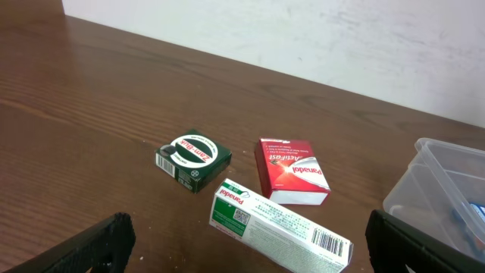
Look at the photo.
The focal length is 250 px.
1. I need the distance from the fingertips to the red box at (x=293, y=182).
0.191 meters
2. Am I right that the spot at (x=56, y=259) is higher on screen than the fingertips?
no
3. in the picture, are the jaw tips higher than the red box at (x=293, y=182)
no
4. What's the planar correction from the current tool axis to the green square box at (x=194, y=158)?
0.057 meters to the left, then 0.073 meters down
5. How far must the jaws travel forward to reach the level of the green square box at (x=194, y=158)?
0.170 meters
